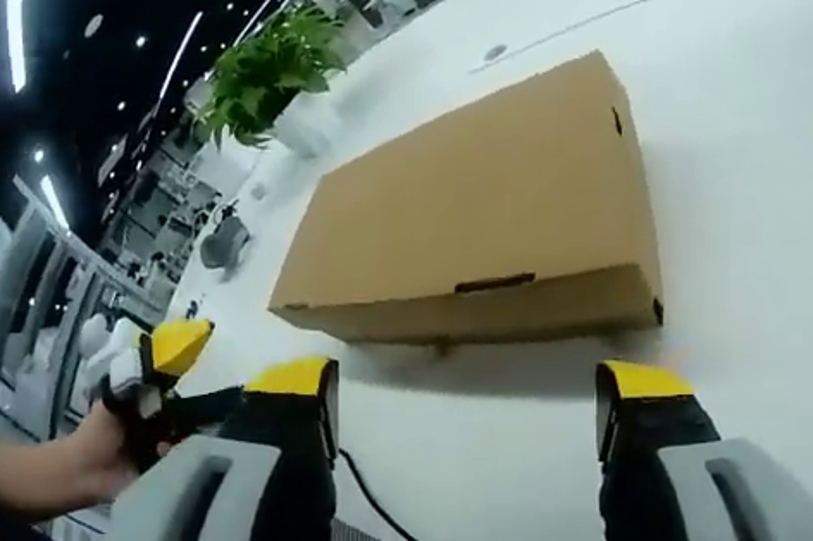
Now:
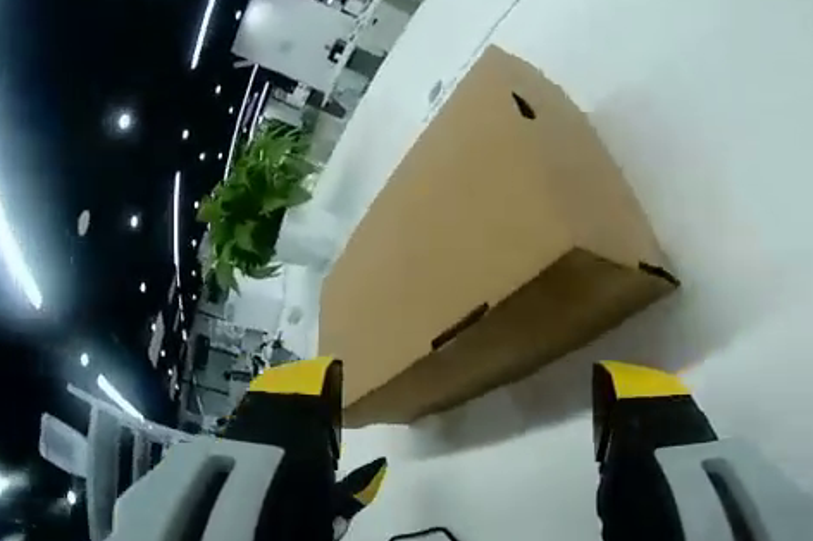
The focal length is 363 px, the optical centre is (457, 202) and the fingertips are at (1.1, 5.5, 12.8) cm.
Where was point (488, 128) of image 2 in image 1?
[569, 121]
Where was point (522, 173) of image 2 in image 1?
[596, 180]
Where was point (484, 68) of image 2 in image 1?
[584, 69]
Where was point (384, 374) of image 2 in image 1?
[377, 295]
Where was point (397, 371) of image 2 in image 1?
[395, 297]
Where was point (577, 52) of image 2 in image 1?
[651, 86]
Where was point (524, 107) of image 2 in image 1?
[617, 121]
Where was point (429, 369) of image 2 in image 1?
[418, 306]
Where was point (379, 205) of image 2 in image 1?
[417, 135]
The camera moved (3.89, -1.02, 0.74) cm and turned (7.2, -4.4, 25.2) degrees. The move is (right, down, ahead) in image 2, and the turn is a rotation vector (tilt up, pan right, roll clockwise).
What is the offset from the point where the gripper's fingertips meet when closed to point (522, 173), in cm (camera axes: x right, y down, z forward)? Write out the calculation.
Same point in image 1: (596, 180)
Lens distortion: small
Corrected for the turn = (596, 180) rotated by (-7.2, 4.4, -25.2) degrees = (613, 160)
Disparity in x = 613 − 522 = 91 px
Pixels from centre = 613 − 457 = 156 px
Depth = (focal length × move right − pixels from centre × move ahead) ÷ disparity = (363 × 3.89 − 156 × 0.74) ÷ 91 = (1412.07 − 115.44) ÷ 91 = 1296.63 ÷ 91 = 14.2 cm
Right of the camera = (x − centre x) × depth ÷ focal length = (522 − 457) × 14.2 ÷ 363 = 2.5 cm
Down from the camera = (y − centre y) × depth ÷ focal length = (173 − 202) × 14.2 ÷ 363 = -1.1 cm
From the fingertips = (right, down, depth) − fingertips = (2.5, -1.1, 14.2) − (1.1, 5.5, 12.8) = (1.4, -6.6, 1.4) cm
Would the fingertips close on that exact spot? no
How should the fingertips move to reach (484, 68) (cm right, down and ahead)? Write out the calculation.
Same point in image 1: (584, 69)
Lens distortion: large, but it mostly cancels out here
Corrected for the turn = (584, 69) rotated by (-7.2, 4.4, -25.2) degrees = (550, 69)
Disparity in x = 550 − 484 = 66 px
Pixels from centre = 550 − 457 = 93 px
Depth = (focal length × move right − pixels from centre × move ahead) ÷ disparity = (363 × 3.89 − 93 × 0.74) ÷ 66 = (1412.07 − 68.82) ÷ 66 = 1343.25 ÷ 66 = 20.4 cm
Right of the camera ≈ 1.6 cm
Down from the camera ≈ -7.9 cm
From the fingertips = (right, down, depth) − fingertips = (1.6, -7.9, 20.4) − (1.1, 5.5, 12.8) = (0.5, -13.4, 7.6) cm
Would the fingertips close on that exact spot? no
